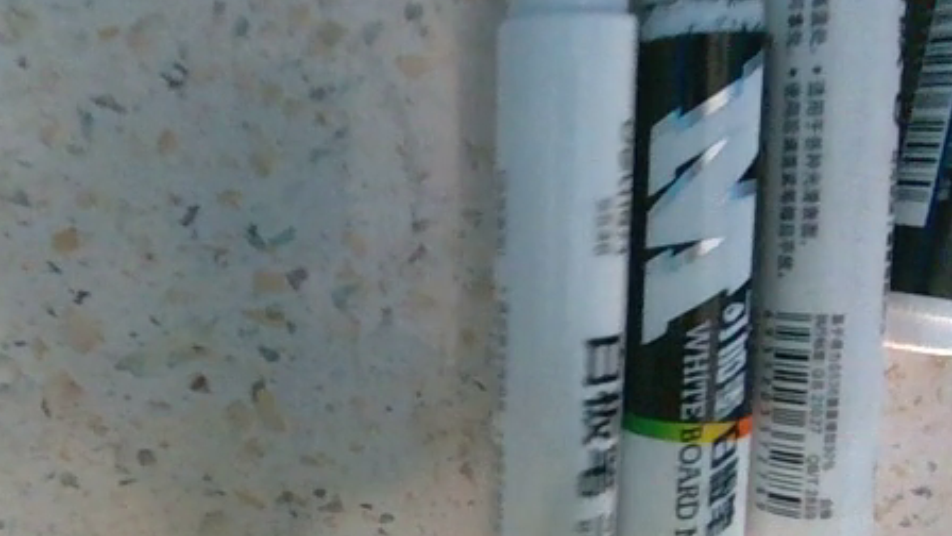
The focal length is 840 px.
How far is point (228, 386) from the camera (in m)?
0.097
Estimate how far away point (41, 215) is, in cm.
8.9
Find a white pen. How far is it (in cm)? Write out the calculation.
Position in the image: (568, 39)
Edge pixels: (501, 344), (622, 349)
Size in pixels = √((622 - 501)² + (349 - 344)²) = 121 px
Actual size ≈ 1.3 cm
Depth = focal length · actual size / size in pixels = 840 · 1.3 / 121 = 9.0 cm
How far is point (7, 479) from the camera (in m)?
0.094
